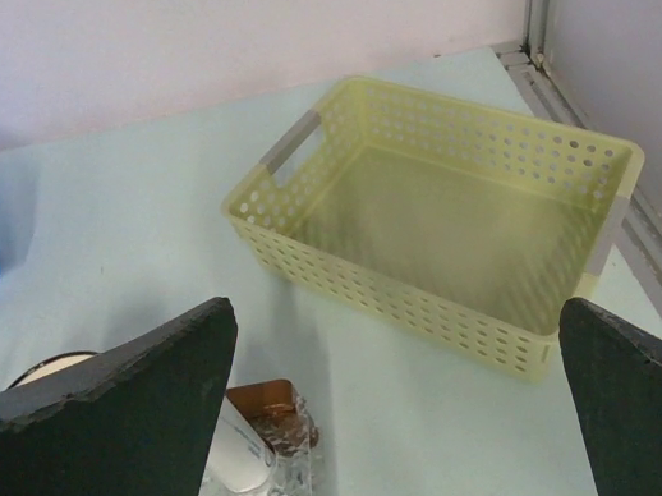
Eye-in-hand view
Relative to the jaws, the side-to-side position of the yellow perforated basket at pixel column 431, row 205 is thirty-three millimetres right.
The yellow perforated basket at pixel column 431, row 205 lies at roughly five hundred twenty-seven millimetres from the camera.
